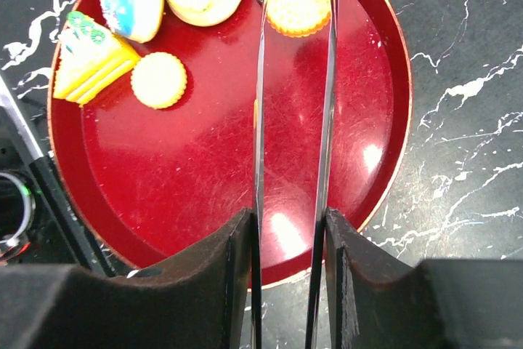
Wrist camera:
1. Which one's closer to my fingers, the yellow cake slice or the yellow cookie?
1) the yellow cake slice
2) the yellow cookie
2
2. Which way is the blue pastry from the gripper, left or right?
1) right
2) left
2
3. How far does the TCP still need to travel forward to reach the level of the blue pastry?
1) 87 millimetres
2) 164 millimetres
2
